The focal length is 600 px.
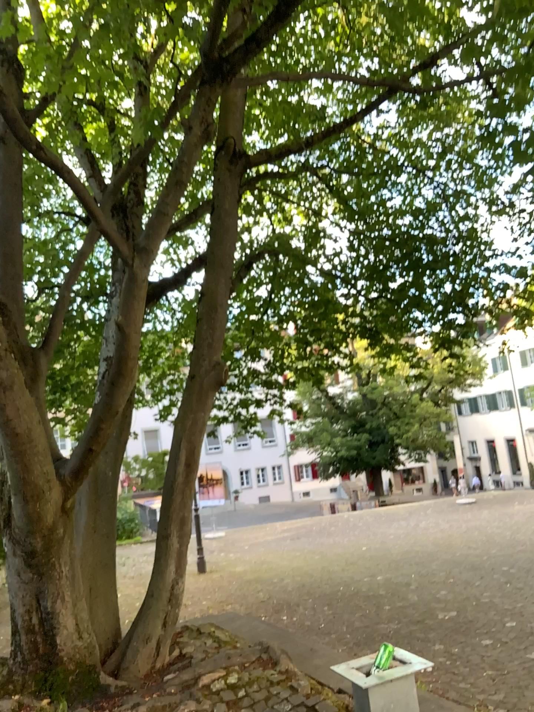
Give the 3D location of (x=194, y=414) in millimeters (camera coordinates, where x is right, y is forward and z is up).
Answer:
(-523, 4379, -486)

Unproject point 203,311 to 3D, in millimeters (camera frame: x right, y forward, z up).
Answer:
(-464, 4406, 273)

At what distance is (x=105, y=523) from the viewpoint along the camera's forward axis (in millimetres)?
4492

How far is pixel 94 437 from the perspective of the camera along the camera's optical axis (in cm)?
367

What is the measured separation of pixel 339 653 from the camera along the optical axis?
4402 mm

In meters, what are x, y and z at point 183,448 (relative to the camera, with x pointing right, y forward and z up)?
(-0.61, 4.43, -0.74)

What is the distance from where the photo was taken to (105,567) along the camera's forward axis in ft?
14.7

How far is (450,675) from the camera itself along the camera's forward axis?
13.4ft

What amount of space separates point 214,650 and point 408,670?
73.1 inches

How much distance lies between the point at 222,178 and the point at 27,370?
2152 millimetres

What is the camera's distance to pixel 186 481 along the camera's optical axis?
14.5ft

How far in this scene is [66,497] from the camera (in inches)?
147

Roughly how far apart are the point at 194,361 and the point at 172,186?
1603 millimetres

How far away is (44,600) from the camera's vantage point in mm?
3773

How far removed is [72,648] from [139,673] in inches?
18.5

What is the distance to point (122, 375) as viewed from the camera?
3420 millimetres
